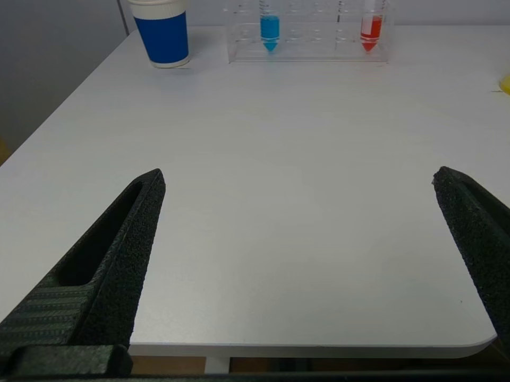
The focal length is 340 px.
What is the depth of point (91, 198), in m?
0.307
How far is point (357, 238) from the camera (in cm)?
26.9
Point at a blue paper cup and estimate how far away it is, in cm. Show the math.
Location: (155, 33)
Opposite edges: (141, 34), (186, 31)
Size in pixels = sqrt((186 - 141)**2 + (34 - 31)**2) = 45 px
Physical size ~ 6.3 cm
Depth = focal length * physical size / size in pixels = 340 * 6.3 / 45 = 47.6 cm
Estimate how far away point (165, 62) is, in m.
0.508
